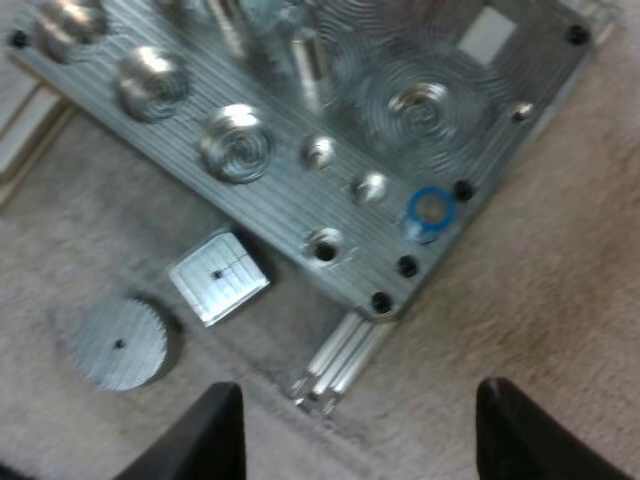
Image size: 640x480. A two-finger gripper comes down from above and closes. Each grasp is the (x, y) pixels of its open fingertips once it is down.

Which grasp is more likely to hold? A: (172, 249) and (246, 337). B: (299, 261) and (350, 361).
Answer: A

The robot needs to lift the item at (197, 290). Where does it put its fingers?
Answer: [[182, 312], [271, 245]]

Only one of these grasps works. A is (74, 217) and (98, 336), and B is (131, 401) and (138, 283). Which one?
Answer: B

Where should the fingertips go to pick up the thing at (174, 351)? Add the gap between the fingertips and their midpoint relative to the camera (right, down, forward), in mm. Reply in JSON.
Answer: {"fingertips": [[126, 280], [142, 404]], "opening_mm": 70, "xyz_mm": [-109, 52, 344]}

